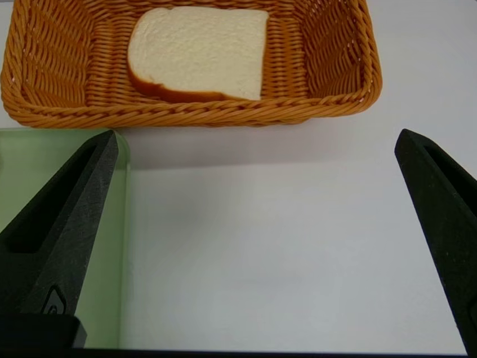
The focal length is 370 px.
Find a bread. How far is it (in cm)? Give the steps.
Position in the image: (196, 45)
Opposite edges: (128, 51), (262, 58)
Apparent size = √((262 - 128)² + (58 - 51)²) = 134 px
Physical size ≈ 12.9 cm
Depth = focal length · physical size / apparent size = 370 · 12.9 / 134 = 35.6 cm
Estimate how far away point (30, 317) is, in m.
0.06
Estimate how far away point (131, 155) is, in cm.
35.0
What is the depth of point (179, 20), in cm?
36.5
